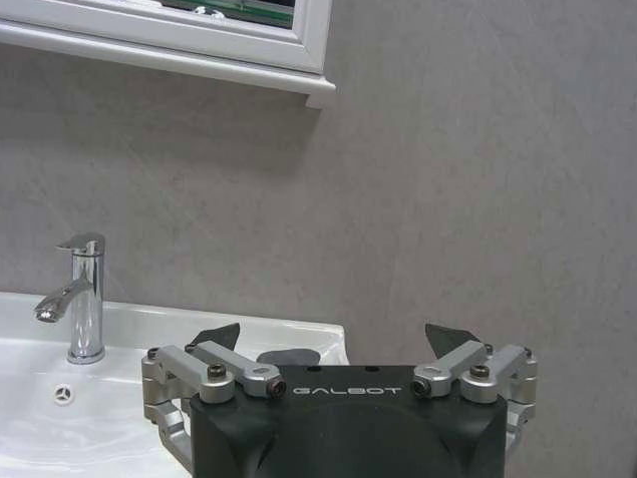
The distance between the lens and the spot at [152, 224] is 25.2 inches.
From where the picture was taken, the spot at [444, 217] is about 27.6 inches away.
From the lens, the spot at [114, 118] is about 24.0 inches away.
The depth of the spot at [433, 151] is 26.8 inches.
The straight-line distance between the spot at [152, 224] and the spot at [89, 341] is 7.9 inches.
